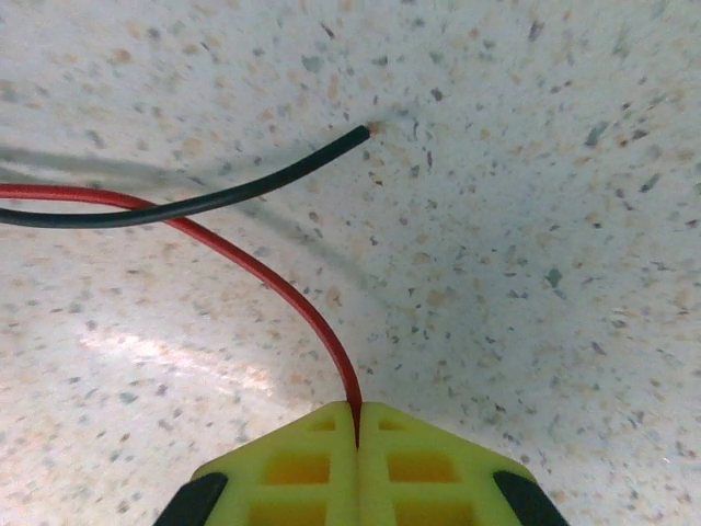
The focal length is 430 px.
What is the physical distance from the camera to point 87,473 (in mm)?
116

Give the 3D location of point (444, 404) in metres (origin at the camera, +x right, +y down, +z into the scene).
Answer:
(0.023, 0.034, 0.105)

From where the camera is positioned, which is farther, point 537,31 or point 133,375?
point 133,375

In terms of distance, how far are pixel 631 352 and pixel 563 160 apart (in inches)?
1.89

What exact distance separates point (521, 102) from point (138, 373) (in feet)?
0.366

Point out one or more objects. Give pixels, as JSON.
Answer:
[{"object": "black cable", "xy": [219, 199]}]

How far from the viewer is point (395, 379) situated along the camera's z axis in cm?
10.5

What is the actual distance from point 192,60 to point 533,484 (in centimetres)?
10.3

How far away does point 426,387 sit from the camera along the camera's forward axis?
0.105 meters

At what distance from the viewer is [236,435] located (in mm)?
111

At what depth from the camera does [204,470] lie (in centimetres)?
6.5

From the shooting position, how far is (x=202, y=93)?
94 millimetres

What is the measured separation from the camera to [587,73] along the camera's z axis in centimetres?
8.8

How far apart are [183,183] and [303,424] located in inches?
2.36

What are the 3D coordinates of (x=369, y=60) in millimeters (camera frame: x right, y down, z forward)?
(4, -44, 90)

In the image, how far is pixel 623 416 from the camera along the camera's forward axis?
0.103 metres

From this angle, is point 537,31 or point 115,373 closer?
point 537,31
